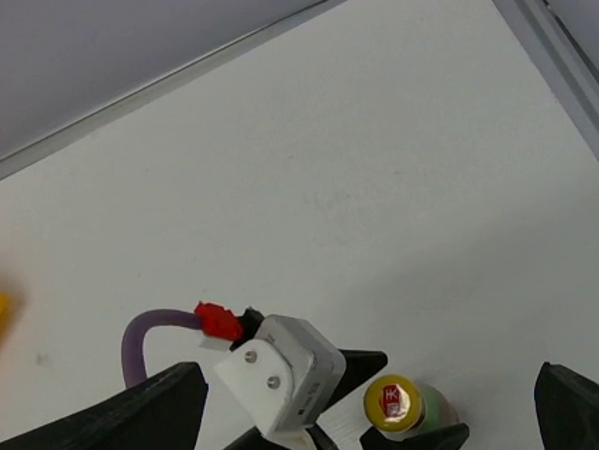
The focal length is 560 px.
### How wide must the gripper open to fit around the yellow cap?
3.3cm

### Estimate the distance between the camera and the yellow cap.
31.7cm

